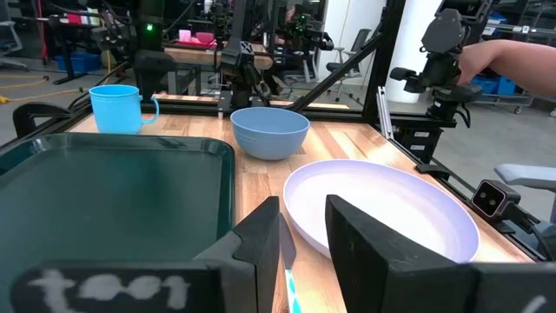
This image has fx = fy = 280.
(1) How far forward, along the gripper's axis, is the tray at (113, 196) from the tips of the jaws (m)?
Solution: 0.247 meters or so.
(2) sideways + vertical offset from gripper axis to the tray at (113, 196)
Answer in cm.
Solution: Move 24.1 centimeters left and 12.5 centimeters down.
